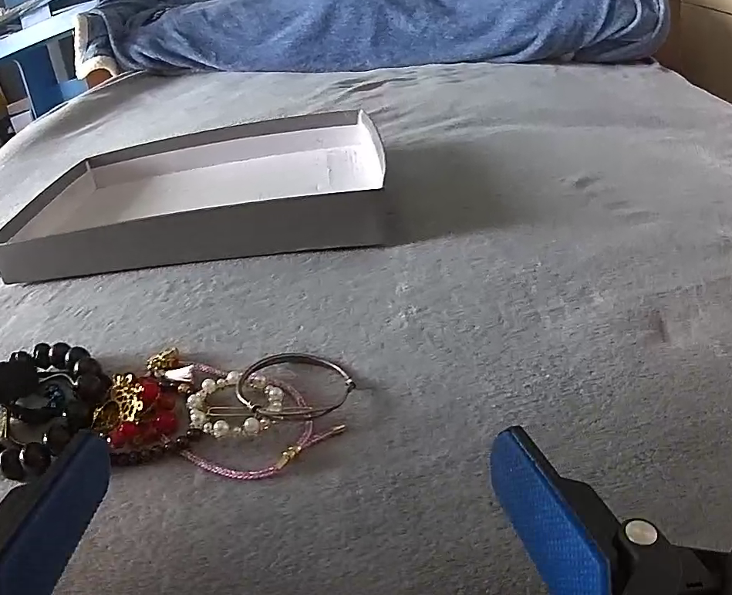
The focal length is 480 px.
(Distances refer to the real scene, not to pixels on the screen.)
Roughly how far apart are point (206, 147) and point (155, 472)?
1.130 feet

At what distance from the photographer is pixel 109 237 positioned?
268 mm

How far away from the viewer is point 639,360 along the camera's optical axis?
0.196 m

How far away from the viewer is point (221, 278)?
274mm

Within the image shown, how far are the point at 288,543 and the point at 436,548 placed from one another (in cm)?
4.8

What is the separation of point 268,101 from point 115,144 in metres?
0.228

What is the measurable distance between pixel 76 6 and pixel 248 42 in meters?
0.789

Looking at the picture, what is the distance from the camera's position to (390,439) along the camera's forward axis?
0.575 ft

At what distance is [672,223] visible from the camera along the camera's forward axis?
0.294 metres

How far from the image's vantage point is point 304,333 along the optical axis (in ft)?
0.752

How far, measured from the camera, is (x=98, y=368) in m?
0.200

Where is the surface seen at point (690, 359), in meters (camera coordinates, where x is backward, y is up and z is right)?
(-0.192, -0.029, 0.161)

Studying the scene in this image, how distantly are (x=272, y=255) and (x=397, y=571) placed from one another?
20.6 centimetres

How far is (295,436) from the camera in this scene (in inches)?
7.04

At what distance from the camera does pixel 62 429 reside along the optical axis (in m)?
0.168

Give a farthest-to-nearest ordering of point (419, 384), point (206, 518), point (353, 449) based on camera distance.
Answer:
1. point (419, 384)
2. point (353, 449)
3. point (206, 518)

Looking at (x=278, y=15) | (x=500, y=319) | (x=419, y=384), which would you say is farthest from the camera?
(x=278, y=15)

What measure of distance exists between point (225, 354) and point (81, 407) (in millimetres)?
74

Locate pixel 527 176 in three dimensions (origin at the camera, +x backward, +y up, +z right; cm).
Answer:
(-36.6, 9.8, 13.5)

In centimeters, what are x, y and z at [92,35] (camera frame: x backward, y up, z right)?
(-87.2, 64.3, -62.9)

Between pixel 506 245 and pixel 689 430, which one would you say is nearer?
pixel 689 430

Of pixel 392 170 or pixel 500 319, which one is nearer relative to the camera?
pixel 500 319

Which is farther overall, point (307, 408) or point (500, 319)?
point (500, 319)
